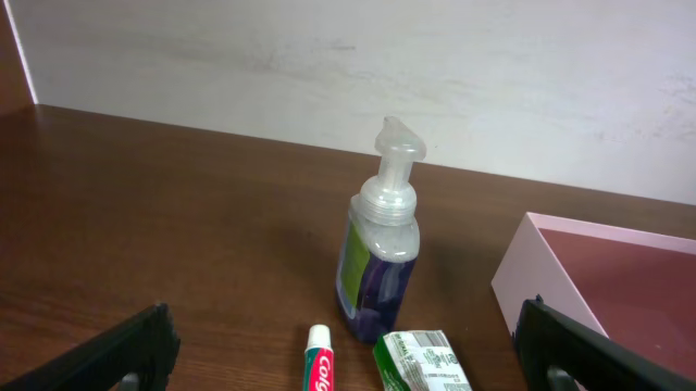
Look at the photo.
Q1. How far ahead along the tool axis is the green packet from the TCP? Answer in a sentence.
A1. Projected onto the approach axis, the distance from the fingertips to the green packet comes to 9.3 cm.

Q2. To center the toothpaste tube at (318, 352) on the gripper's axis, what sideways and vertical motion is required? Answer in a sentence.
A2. The sideways and vertical offset from the gripper's axis to the toothpaste tube at (318, 352) is 2.2 cm to the left and 13.7 cm down.

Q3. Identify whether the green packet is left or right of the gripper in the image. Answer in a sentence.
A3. Aligning the TCP with the green packet requires a shift to the right.

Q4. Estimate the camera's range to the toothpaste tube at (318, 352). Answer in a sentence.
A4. The toothpaste tube at (318, 352) sits 25.0 cm from the camera.

